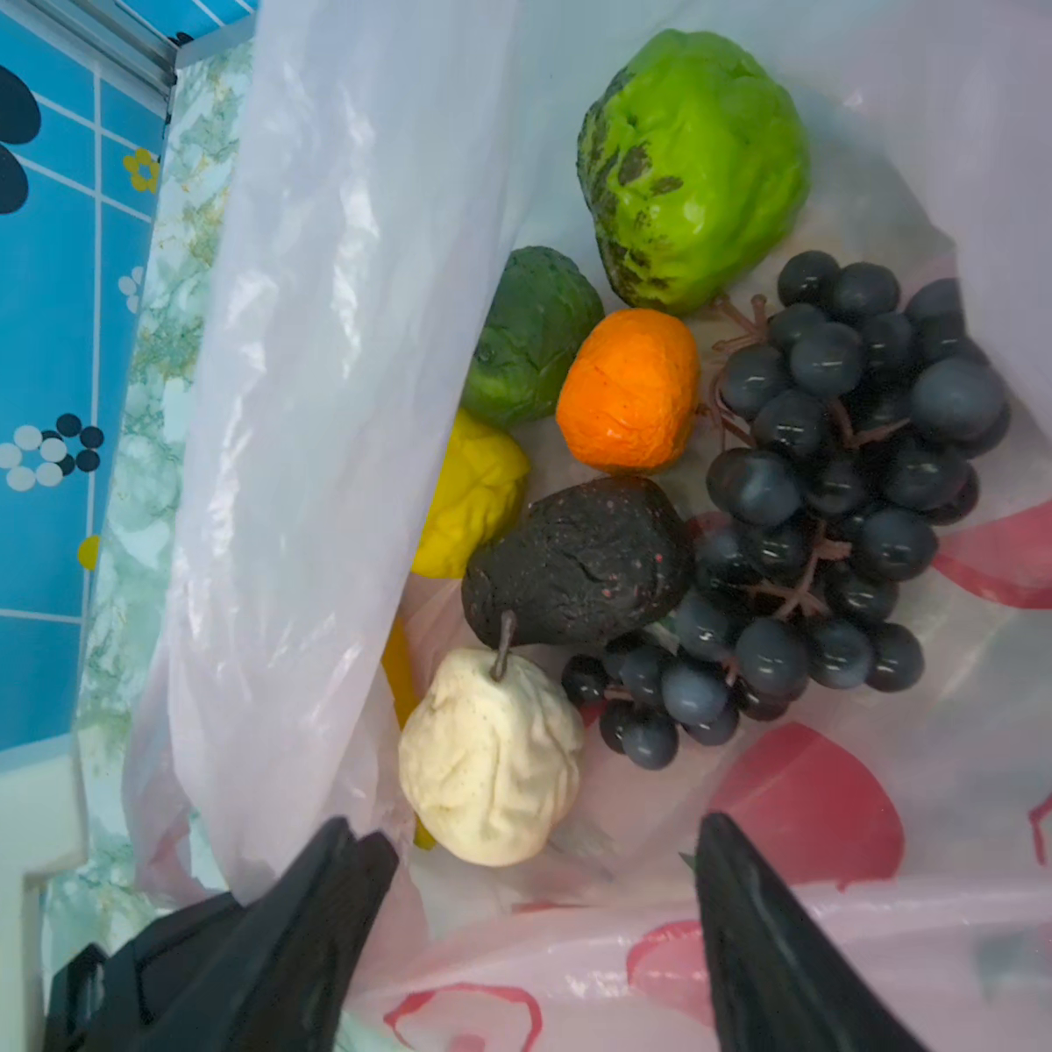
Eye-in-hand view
**What width must the gripper clear to close on the fruit?**
The true width of the fruit is 0.041m.

**how far the pale pear at (488, 756) from the fruit at (627, 391)**
The pale pear and the fruit are 0.109m apart.

**Would a 0.02m slot accommodate the pale pear widthwise?**
No

**What's the z-distance of the pale pear from the camera?**
From the viewpoint of this photo, the pale pear is 0.173m away.

**Checking: how far is the fruit from my camera right now?**
Measured from the camera, the fruit is 0.177m away.

